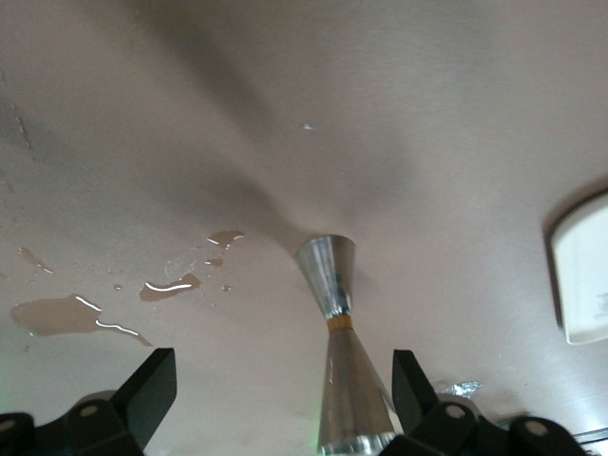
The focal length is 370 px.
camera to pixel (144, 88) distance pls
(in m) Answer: about 0.14 m
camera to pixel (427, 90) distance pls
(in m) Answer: about 0.16 m
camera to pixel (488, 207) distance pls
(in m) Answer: about 0.23 m
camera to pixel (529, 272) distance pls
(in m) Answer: about 0.31 m
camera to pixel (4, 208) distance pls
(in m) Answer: about 0.18 m
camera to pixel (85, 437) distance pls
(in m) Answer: about 0.09 m
